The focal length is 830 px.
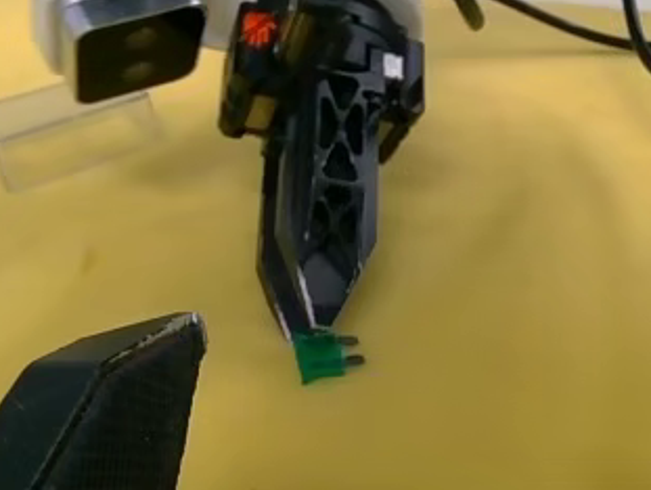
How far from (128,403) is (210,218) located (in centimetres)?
22.1

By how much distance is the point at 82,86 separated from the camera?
249 mm

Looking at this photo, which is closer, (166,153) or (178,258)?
(178,258)

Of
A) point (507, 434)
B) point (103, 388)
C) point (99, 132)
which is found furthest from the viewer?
point (99, 132)

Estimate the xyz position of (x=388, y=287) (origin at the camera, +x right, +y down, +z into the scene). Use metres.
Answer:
(0.020, 0.013, 0.258)

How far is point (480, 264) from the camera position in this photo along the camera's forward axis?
265 millimetres

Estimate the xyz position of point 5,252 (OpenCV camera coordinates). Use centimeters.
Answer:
(-10.8, 0.3, 29.3)

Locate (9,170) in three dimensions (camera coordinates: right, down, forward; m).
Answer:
(-0.122, -0.029, 0.336)

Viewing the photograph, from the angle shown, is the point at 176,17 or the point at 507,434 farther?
the point at 176,17

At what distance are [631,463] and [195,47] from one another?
0.171m

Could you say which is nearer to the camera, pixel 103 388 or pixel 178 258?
pixel 103 388

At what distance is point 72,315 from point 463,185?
14.4 centimetres

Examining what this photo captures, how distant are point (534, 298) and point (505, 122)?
118mm

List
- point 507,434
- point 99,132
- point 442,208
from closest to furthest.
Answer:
point 507,434
point 442,208
point 99,132

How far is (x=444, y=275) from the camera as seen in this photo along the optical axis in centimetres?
26.2

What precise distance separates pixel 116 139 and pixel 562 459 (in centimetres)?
23.3

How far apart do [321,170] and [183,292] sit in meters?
0.063

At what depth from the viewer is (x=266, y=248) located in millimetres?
249

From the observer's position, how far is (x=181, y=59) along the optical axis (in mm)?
257

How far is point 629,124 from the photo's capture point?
33.9cm

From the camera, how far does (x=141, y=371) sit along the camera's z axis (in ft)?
0.279

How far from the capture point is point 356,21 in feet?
0.817

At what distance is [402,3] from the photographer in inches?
10.29
